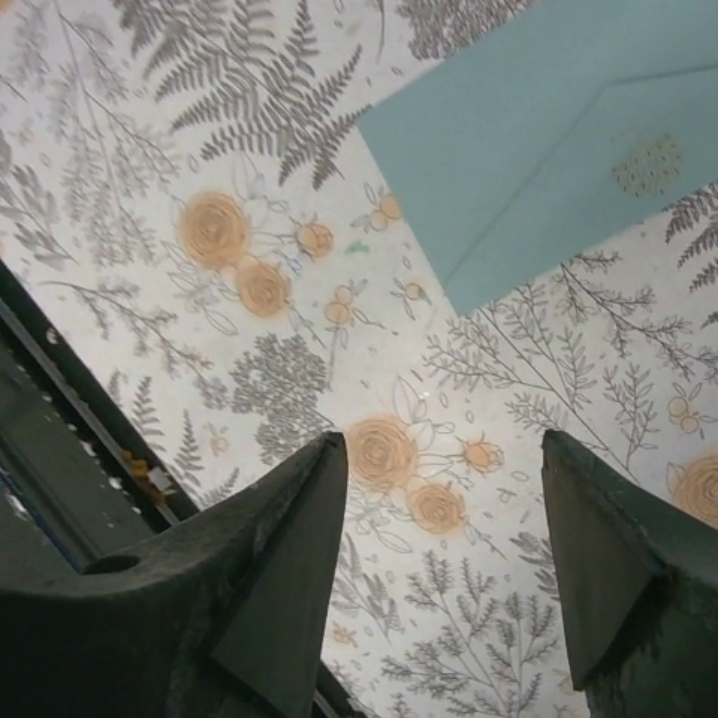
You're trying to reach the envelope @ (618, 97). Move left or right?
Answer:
Right.
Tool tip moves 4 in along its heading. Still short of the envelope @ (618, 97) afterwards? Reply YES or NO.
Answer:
YES.
